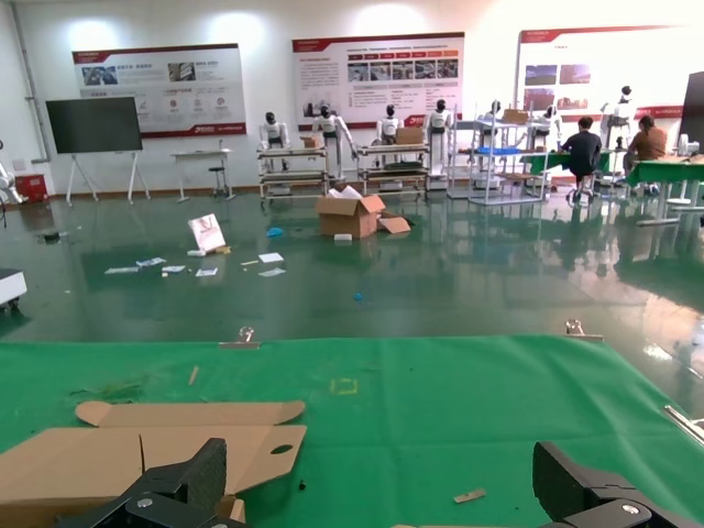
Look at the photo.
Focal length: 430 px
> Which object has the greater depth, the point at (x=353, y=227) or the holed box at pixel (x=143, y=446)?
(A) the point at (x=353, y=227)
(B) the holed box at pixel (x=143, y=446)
A
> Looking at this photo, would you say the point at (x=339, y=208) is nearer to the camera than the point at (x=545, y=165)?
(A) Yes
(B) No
A
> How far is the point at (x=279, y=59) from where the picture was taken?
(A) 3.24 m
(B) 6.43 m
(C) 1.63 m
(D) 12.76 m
B
